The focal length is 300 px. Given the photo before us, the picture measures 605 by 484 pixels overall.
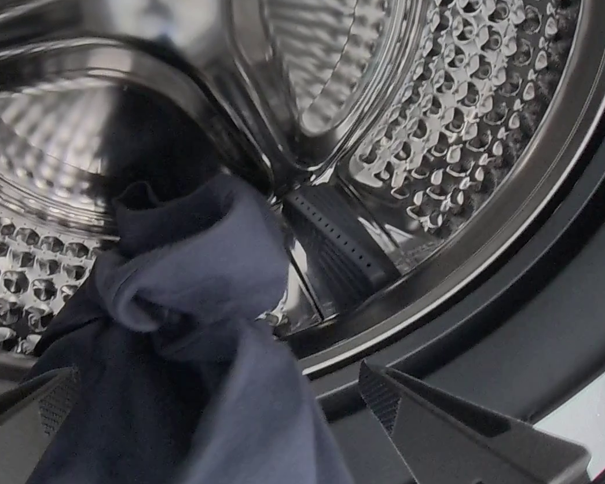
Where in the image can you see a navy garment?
(204, 470)

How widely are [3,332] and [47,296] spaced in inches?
2.19

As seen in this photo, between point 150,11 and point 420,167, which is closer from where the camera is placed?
point 150,11

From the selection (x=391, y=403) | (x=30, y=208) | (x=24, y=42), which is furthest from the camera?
(x=30, y=208)

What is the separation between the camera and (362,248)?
0.251 m

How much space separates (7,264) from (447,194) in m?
0.391

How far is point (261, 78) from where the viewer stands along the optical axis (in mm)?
234

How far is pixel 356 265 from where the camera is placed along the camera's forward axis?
0.245 metres

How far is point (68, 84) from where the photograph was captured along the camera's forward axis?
165 millimetres

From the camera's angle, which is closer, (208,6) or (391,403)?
(391,403)

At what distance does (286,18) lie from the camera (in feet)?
0.688

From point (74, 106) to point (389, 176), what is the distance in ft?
0.991

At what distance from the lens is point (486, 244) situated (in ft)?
0.522

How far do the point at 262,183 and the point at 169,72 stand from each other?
16.5 cm

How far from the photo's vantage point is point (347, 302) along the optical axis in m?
0.255

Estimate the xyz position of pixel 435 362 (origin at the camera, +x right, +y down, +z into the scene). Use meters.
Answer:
(0.073, 0.064, 0.156)

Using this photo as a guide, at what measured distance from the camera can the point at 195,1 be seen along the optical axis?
0.541 feet

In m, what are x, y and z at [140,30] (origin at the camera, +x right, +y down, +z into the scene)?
(-0.106, -0.151, 0.159)
